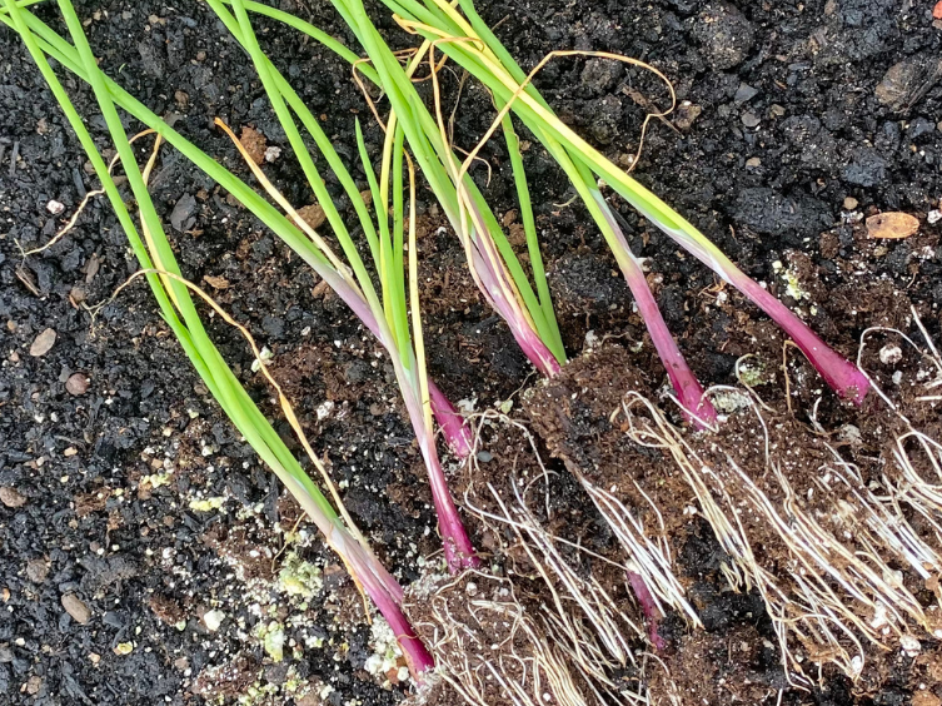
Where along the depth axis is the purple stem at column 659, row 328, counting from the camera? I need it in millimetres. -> About 219 millimetres.
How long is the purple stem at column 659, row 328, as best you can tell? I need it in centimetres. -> 4.1 centimetres.
